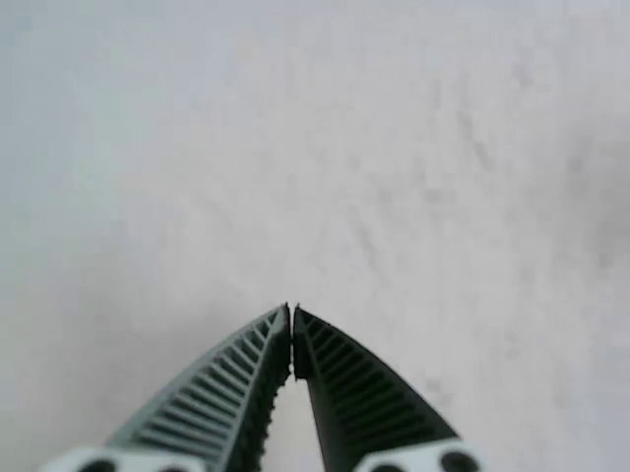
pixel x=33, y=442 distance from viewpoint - 0.193 m
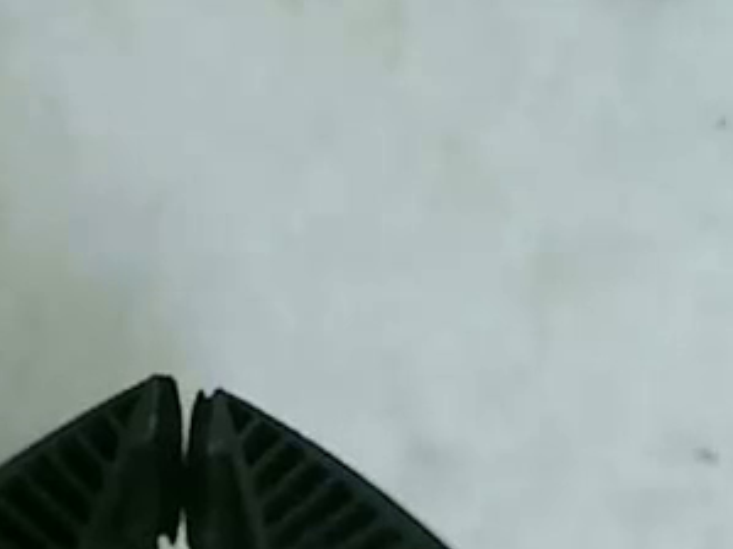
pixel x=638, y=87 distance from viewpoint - 0.182 m
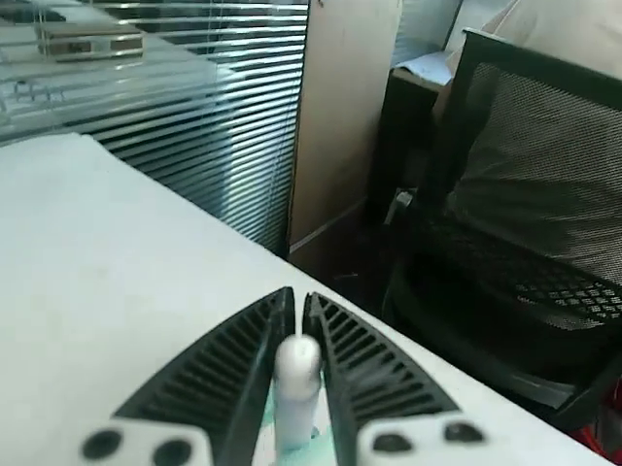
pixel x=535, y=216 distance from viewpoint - 0.803 m
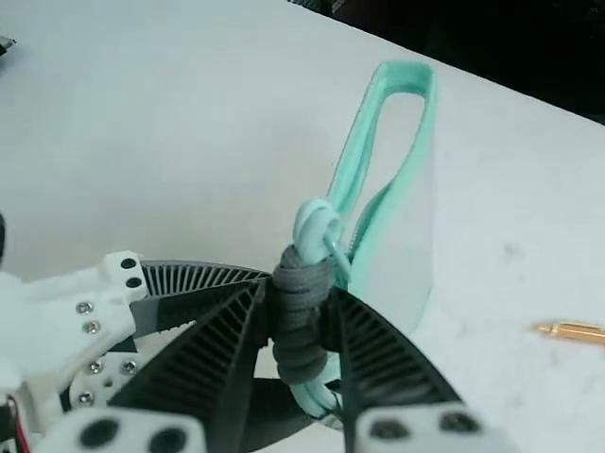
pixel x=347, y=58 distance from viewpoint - 0.486 m
